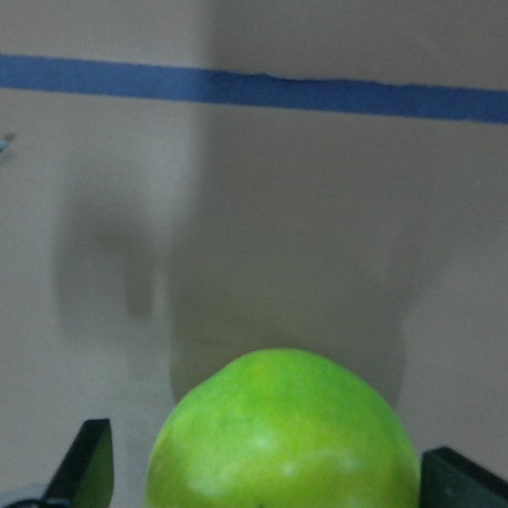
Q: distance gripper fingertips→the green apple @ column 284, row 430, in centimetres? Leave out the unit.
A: 1.9
